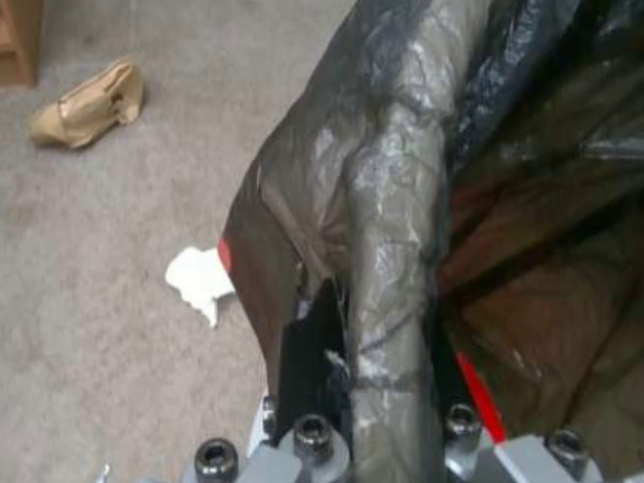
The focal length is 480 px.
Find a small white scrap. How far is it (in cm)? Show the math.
Position in the image: (195, 273)
Edges: (179, 253), (222, 296)
Apparent span = √((222 - 179)² + (296 - 253)²) = 61 px
Actual span ≈ 8.0 cm
Distance = focal length · actual span / apparent span = 480 · 8.0 / 61 = 63.0 cm
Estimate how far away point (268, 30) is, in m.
1.004
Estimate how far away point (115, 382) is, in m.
0.594
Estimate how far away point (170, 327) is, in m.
0.636
